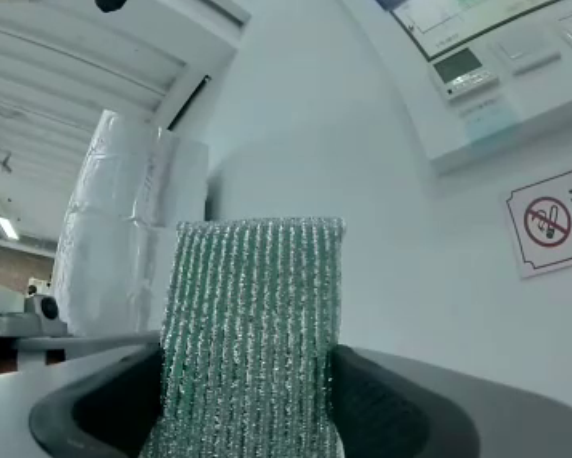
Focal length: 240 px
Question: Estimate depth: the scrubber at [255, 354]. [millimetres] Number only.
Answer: 80

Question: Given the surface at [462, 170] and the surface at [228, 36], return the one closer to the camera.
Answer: surface at [462, 170]

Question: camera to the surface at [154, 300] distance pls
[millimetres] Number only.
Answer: 492

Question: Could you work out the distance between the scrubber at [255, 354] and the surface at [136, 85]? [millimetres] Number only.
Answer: 1884

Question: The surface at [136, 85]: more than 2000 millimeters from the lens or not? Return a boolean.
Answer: false

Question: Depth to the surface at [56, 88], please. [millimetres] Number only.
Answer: 1109

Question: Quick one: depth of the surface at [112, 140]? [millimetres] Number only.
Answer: 524

